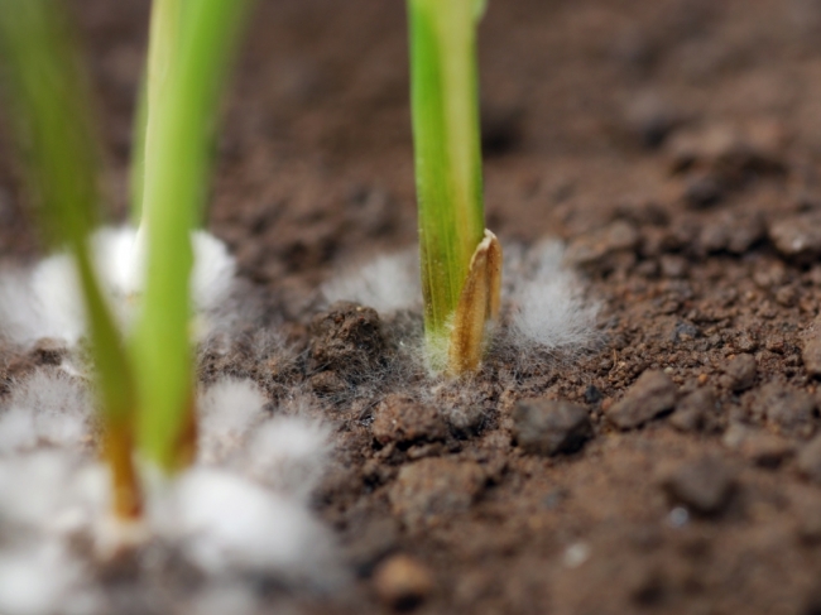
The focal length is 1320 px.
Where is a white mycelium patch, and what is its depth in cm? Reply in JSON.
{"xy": [524, 296], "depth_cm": 8.6}
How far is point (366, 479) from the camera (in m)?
0.073
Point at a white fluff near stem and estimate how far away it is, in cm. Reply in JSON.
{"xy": [547, 301], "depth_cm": 8.5}
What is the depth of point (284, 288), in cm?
9.2
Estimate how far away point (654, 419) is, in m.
0.073
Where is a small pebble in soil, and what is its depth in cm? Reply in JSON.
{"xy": [435, 490], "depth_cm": 7.0}
